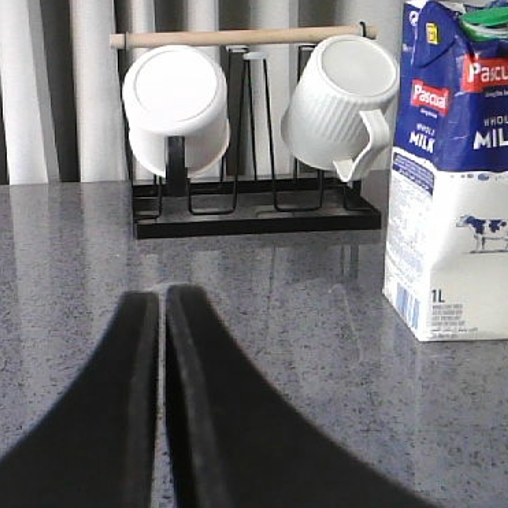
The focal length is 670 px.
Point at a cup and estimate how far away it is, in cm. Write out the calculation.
Location: (333, 126)
Edges: (319, 167), (375, 43)
Apparent size = √((375 − 319)² + (167 − 43)²) = 136 px
Real size ≈ 11.5 cm
Depth = focal length × real size ÷ apparent size = 670 × 11.5 ÷ 136 = 56.7 cm
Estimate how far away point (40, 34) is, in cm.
74.0
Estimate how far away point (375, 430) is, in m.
0.331
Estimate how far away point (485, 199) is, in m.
0.376
